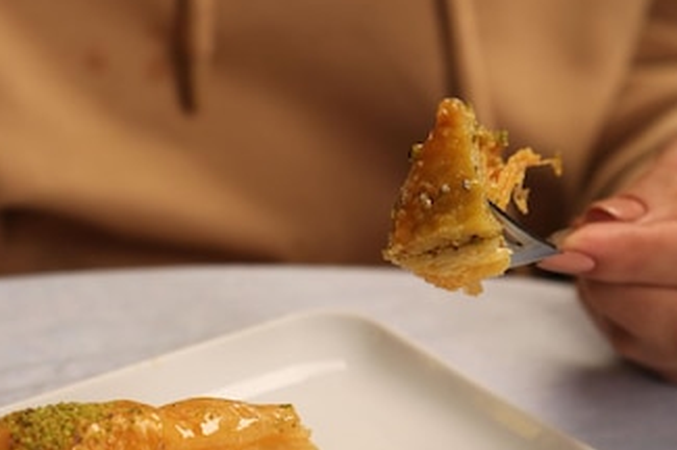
distance from the point at (392, 409) to the golden brown crust located at (457, 201) is roughly 3 inches
distance from the point at (638, 253) to the point at (336, 428) is roughly 3 inches
The z-distance from the camera to the golden brown crust located at (457, 201) is 18 inches.
The camera sees the point at (411, 421) at a depth of 21 inches.
The point at (392, 409) sits 21 inches from the camera.
